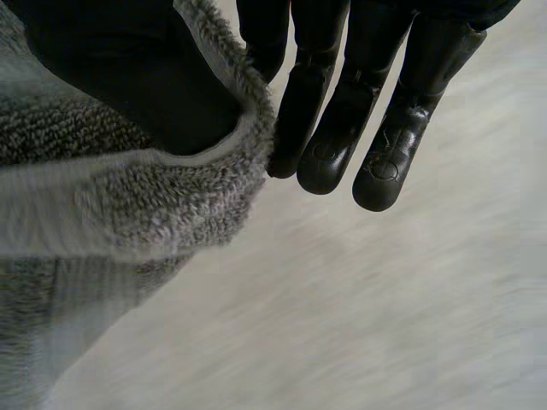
<question>What's the camera's distance to pixel (207, 319)?
A. 252.2 cm B. 23.9 cm C. 114.9 cm D. 52.4 cm</question>
<answer>D</answer>
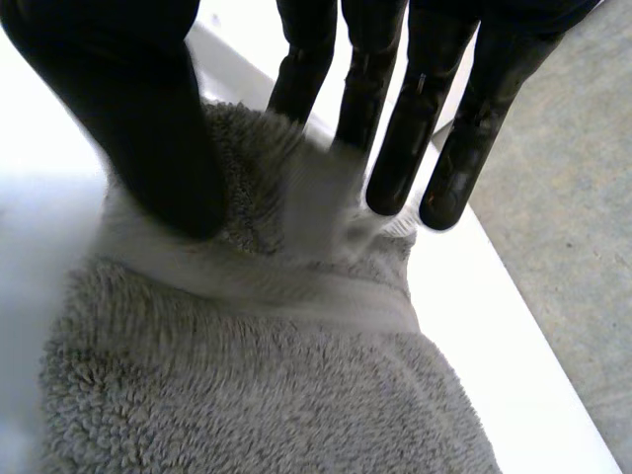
<question>What's the camera's distance to pixel (606, 59)?
A. 288.3 cm B. 65.3 cm C. 137.2 cm D. 605.7 cm</question>
<answer>B</answer>
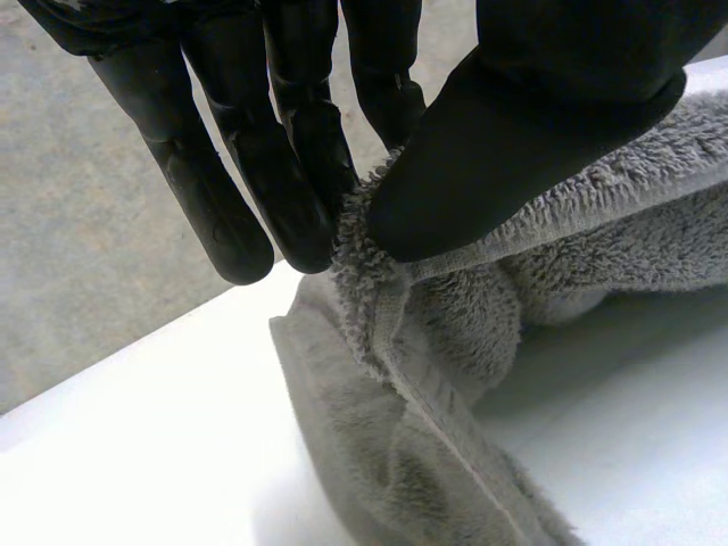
<question>What's the camera's distance to pixel (353, 146)?
A. 122.1 cm B. 71.0 cm</question>
<answer>B</answer>
